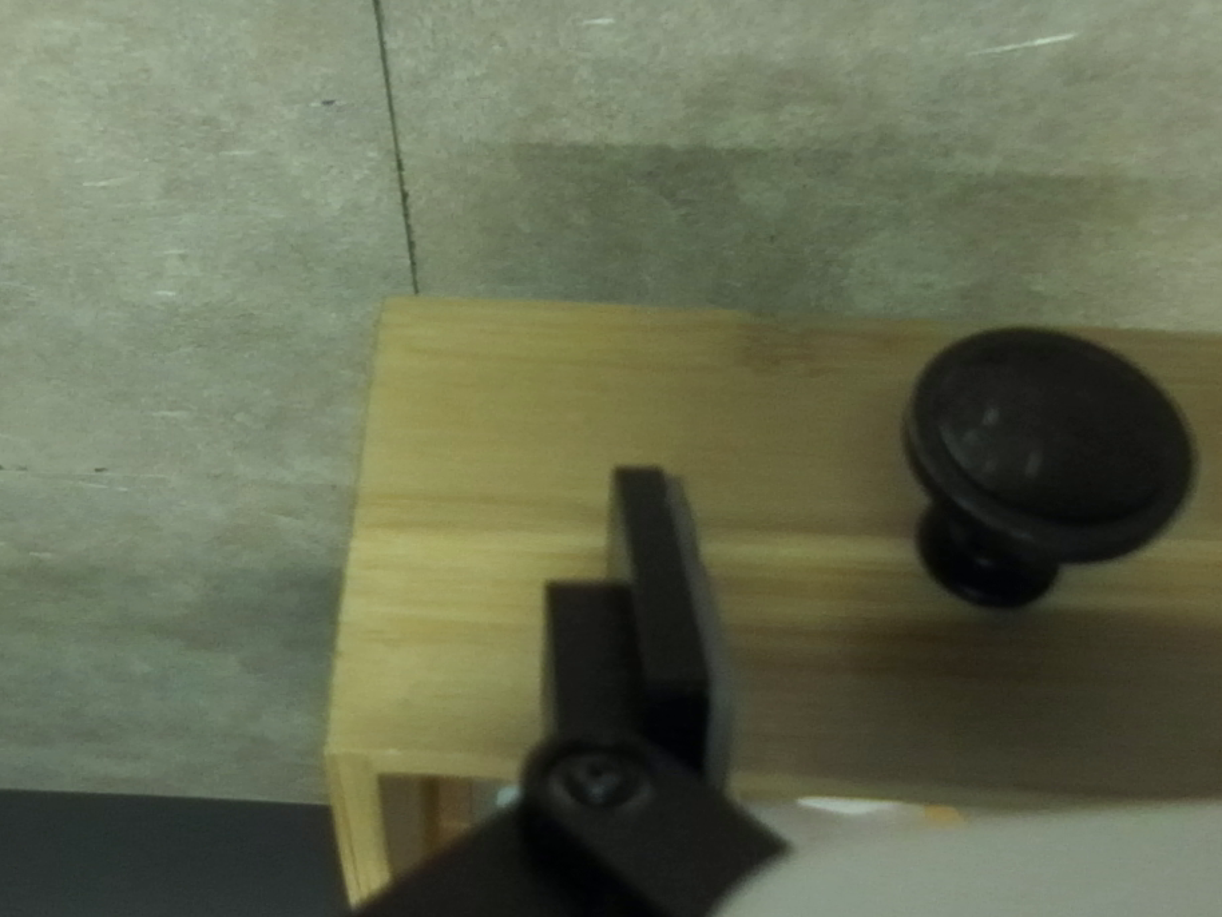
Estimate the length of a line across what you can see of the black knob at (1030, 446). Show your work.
Real size ≈ 2.9 cm
Endpoints: (974, 336), (1088, 560)
Size in the image = √((1088 - 974)² + (560 - 336)²) = 251 px
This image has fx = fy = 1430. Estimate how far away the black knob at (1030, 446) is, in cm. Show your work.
Distance from the camera = focal length · real size / size in the image = 1430 · 2.9 / 251 = 16.5 cm
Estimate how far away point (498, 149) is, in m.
0.274
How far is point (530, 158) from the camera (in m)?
0.276
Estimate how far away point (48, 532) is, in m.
0.431
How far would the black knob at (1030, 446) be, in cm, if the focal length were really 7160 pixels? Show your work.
Distance from the camera = focal length · real size / size in the image = 7160 · 2.9 / 251 = 82.7 cm
